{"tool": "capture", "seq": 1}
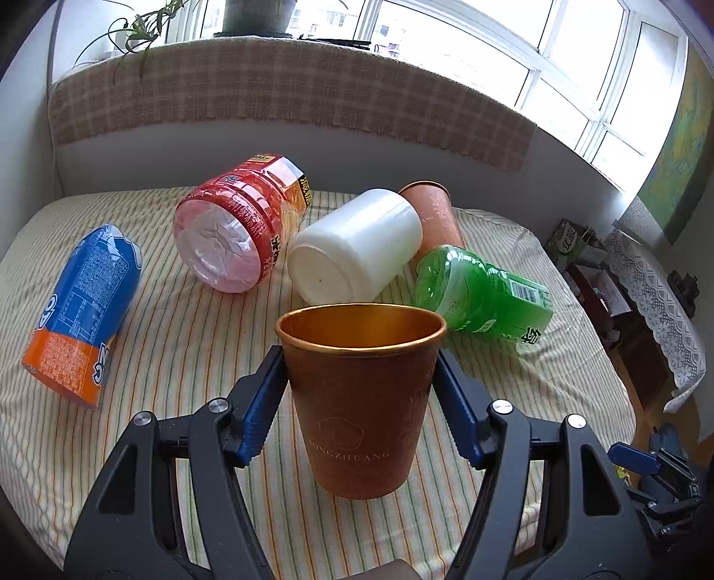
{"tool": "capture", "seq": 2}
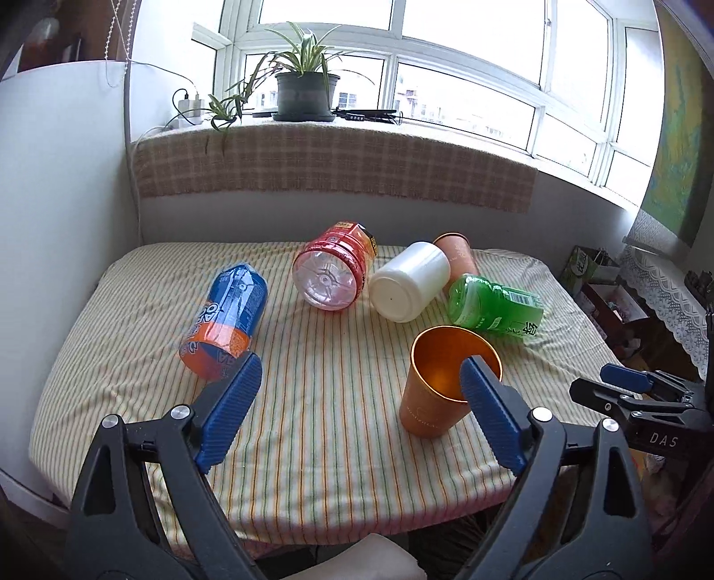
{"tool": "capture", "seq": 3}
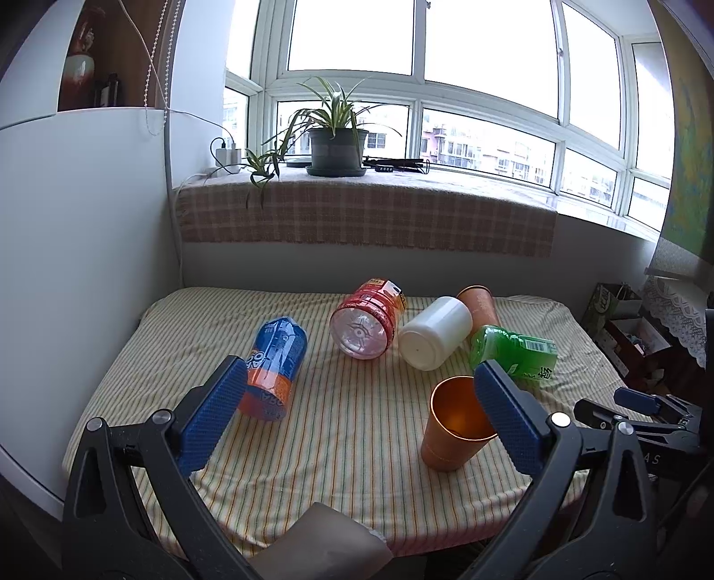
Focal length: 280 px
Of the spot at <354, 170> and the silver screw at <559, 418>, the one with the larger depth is the spot at <354, 170>.
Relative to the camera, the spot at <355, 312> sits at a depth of 330 mm.
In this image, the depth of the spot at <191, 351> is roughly 337 mm.
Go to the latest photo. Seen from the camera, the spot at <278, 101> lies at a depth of 1037 mm.
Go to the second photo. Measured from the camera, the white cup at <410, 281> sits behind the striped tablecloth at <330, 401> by 56 mm.
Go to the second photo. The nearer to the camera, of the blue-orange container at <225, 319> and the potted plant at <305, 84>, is the blue-orange container.
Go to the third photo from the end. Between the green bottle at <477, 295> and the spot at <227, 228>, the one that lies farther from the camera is the green bottle at <477, 295>.
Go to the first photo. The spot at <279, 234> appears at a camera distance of 178 mm.
